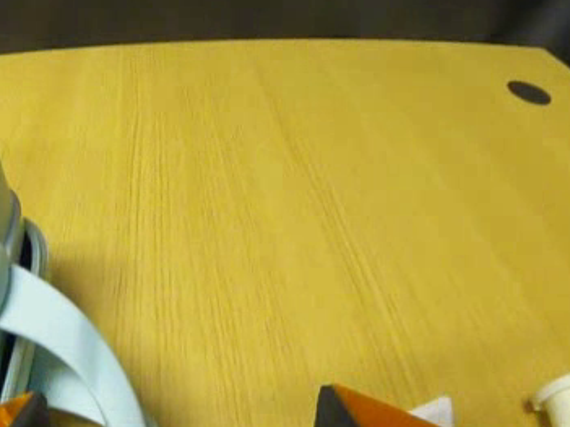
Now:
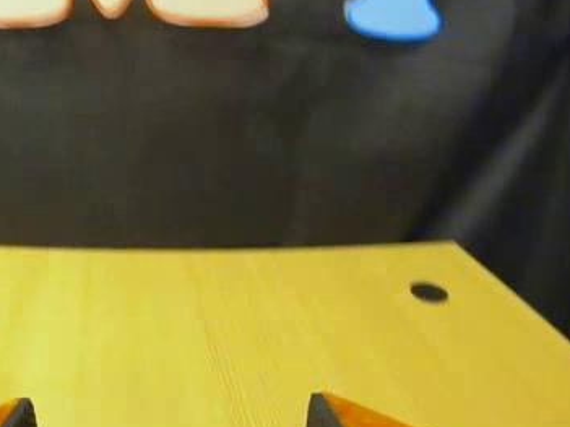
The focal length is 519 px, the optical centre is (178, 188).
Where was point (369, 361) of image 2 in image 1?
[477, 163]
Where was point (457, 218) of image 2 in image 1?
[545, 21]
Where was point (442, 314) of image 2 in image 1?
[548, 116]
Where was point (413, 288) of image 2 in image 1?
[512, 87]
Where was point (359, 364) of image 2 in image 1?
[467, 166]
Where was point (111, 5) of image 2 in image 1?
out of view
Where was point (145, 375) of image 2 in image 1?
[210, 179]
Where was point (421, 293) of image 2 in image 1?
[521, 93]
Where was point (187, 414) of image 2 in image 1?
[268, 224]
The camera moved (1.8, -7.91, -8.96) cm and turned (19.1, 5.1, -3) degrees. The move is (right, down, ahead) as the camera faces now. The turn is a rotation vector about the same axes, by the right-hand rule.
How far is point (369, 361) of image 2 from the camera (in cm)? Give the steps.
Match in image 1: (477, 163)
Lens distortion: too large to triangulate
Depth by eye ≈ 47.2 cm
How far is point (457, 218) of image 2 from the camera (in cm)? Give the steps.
Match in image 1: (545, 21)
Lens distortion: too large to triangulate
Depth by eye ≈ 74.9 cm
